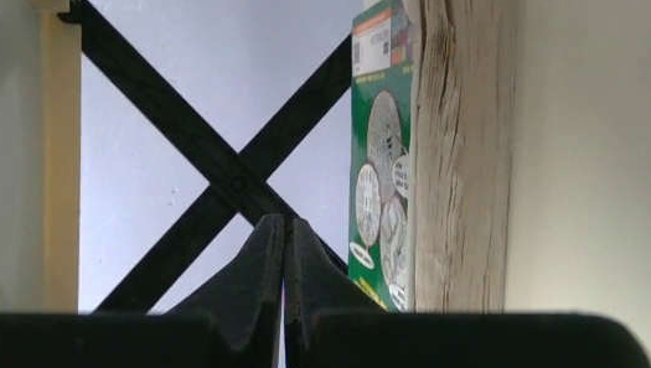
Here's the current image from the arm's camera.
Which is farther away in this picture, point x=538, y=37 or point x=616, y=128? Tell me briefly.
Point x=538, y=37, by depth.
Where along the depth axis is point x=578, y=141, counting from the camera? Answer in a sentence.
Point x=578, y=141 sits about 0.170 m away.
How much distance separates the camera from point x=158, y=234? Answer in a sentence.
Point x=158, y=234 sits about 0.547 m away.
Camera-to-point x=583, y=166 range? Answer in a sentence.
That's 0.169 m.
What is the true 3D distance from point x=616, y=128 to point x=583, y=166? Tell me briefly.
About 0.018 m.
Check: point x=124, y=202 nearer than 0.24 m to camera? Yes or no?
No
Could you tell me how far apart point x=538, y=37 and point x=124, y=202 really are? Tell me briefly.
0.443 m
